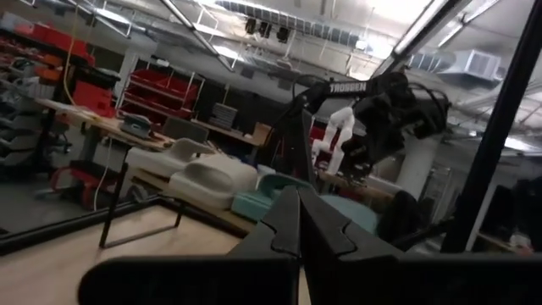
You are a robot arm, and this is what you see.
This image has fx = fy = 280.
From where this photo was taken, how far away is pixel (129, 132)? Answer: 2.12m.
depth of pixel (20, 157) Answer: 2.38m.
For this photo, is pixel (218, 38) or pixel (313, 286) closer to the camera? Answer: Pixel (313, 286).
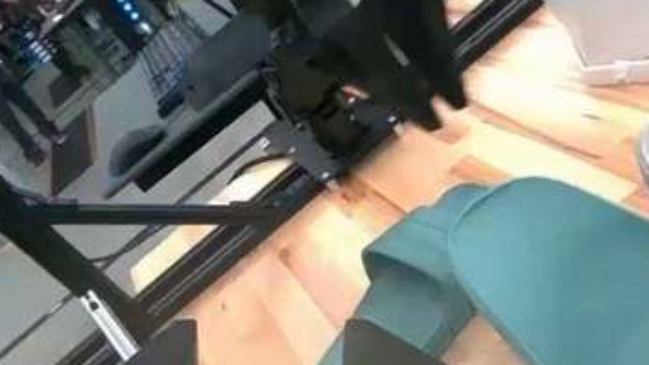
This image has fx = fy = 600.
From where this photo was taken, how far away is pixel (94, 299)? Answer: 0.69m.
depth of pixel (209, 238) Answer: 0.81m.
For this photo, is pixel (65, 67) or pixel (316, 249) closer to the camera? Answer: Pixel (316, 249).
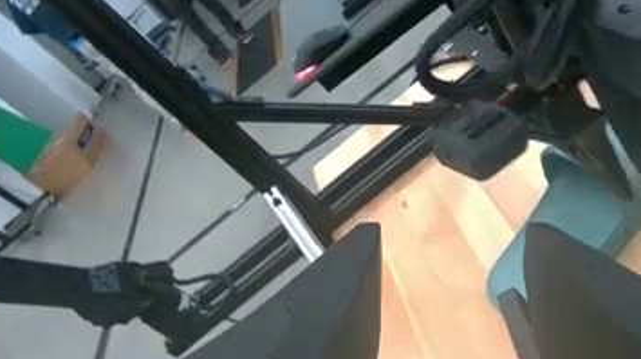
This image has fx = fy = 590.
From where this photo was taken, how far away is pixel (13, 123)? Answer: 5.95m.
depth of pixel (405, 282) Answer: 0.65m.
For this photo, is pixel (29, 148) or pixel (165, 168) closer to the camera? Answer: Pixel (165, 168).
